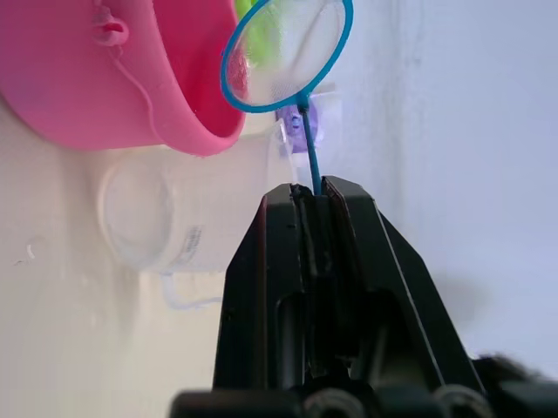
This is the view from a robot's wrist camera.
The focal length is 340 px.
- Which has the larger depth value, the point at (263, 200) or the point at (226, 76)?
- the point at (226, 76)
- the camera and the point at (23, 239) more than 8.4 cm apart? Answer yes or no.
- yes
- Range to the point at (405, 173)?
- 78.2 cm
